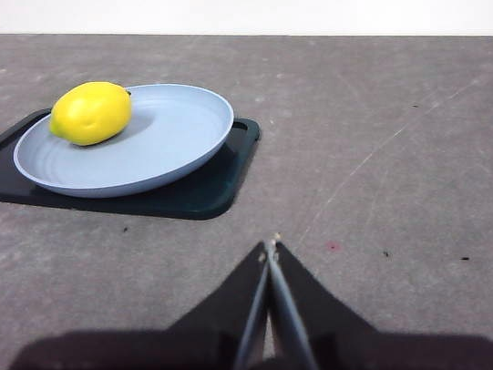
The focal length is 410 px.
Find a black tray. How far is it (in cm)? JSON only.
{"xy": [204, 194], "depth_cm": 34.7}
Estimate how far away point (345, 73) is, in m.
0.576
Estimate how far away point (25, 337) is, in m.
0.245
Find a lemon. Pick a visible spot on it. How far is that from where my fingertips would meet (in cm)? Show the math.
Where the fingertips would meet: at (269, 252), depth ≈ 13.4 cm
Lemon: at (93, 110), depth ≈ 38.3 cm
Ahead = object depth - fingertip depth = 38.3 - 13.4 = 24.9 cm
Right of the fingertips ≈ -16.4 cm
Down from the fingertips ≈ -8.4 cm
Straight-line distance = √(ahead² + right² + down²) = √(24.9² + (-16.4)² + (-8.4)²) = 31.0 cm
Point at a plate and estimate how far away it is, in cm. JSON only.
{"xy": [180, 123], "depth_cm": 43.8}
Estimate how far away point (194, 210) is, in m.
0.328
